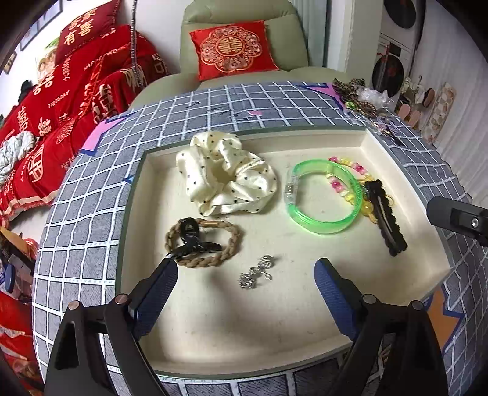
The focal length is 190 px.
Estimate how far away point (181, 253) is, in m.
0.14
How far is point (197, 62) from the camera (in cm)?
77.7
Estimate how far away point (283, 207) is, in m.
0.17
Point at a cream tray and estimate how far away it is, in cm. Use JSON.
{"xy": [378, 292], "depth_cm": 12.1}
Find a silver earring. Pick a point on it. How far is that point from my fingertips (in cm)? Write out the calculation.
Where the fingertips would meet: at (245, 257), depth ≈ 13.1 cm
Silver earring: at (255, 271), depth ≈ 14.0 cm
Forward = object depth - fingertip depth = 14.0 - 13.1 = 0.9 cm
Right of the fingertips ≈ 0.7 cm
Down from the fingertips ≈ 1.4 cm
Total distance = sqrt(forward^2 + right^2 + down^2) = sqrt(0.9^2 + 0.7^2 + 1.4^2) = 1.8 cm
